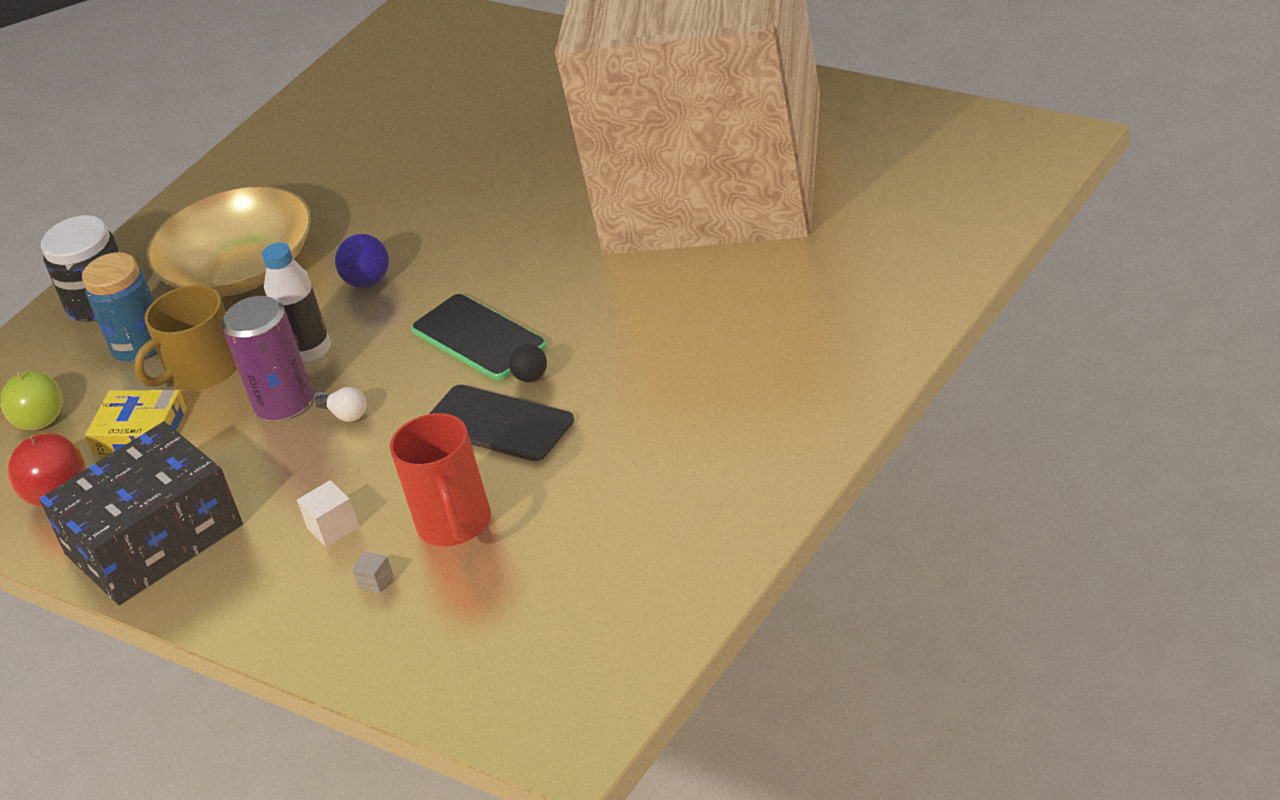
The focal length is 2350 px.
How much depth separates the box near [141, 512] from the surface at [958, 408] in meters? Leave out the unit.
1.10
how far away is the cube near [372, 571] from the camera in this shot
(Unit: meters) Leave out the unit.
2.22
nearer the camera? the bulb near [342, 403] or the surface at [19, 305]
bulb near [342, 403]
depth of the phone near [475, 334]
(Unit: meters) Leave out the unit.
2.50
